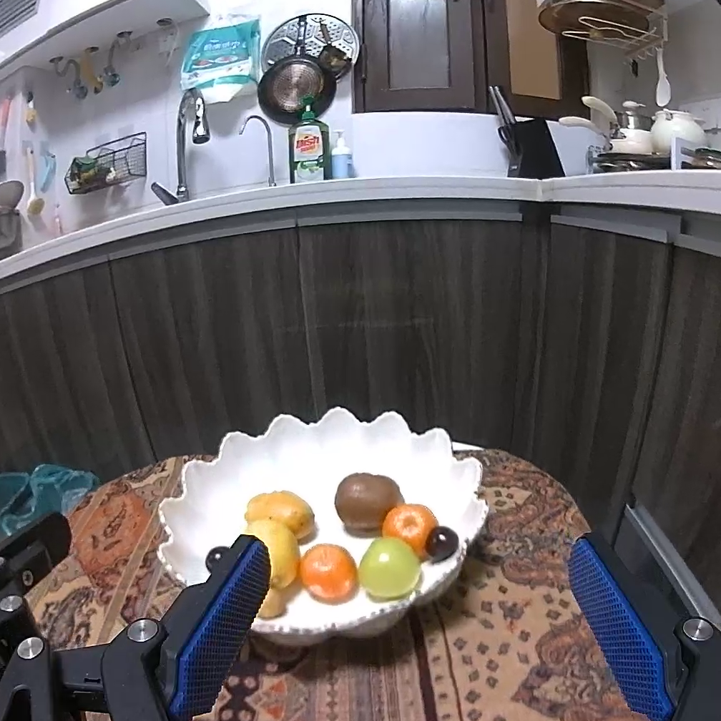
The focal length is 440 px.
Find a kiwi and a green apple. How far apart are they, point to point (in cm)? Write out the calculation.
Kiwi: at (368, 500), depth ≈ 37.7 cm
Green apple: at (389, 568), depth ≈ 31.4 cm
Offset in the image plane ≈ 4.6 cm
Depth offset = 37.7 − 31.4 = 6.3 cm
Total distance = √(offset in the image plane² + depth offset²) = √(4.6² + 6.3²) = 7.8 cm
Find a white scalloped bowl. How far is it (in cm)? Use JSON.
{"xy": [212, 498], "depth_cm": 39.7}
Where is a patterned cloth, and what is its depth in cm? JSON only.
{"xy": [455, 684], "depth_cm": 26.3}
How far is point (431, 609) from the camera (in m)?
0.324
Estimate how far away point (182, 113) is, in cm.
88.8
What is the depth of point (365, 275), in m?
0.751
